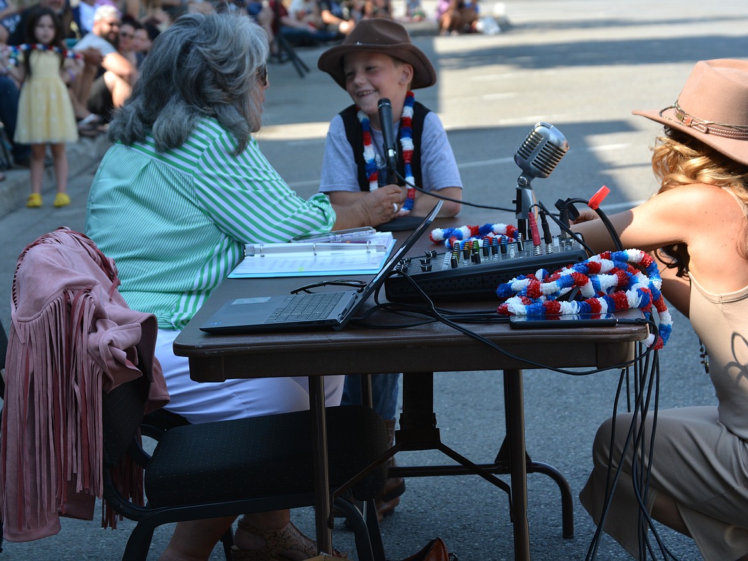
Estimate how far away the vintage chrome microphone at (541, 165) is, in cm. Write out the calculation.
Edge pixels: (562, 133), (519, 233)
Physical size across the line of sight ≈ 24.1 cm
Size in the image = sqrt((562 - 519)^2 + (233 - 133)^2) = 109 px
Focal length ≈ 1810 px
Depth = focal length * physical size / size in the image = 1810 * 24.1 / 109 = 400.2 cm
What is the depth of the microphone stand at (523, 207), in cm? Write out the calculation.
Edge pixels: (521, 174), (524, 241)
Physical size across the line of sight ≈ 15.7 cm
Size in the image = sqrt((524 - 521)^2 + (241 - 174)^2) = 67 px
Depth = focal length * physical size / size in the image = 1810 * 15.7 / 67 = 424.1 cm
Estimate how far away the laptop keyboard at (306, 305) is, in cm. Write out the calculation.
Edge pixels: (267, 320), (346, 292)
Physical size across the line of sight ≈ 17.2 cm
Size in the image = sqrt((346 - 267)^2 + (320 - 292)^2) = 84 px
Depth = focal length * physical size / size in the image = 1810 * 17.2 / 84 = 370.6 cm
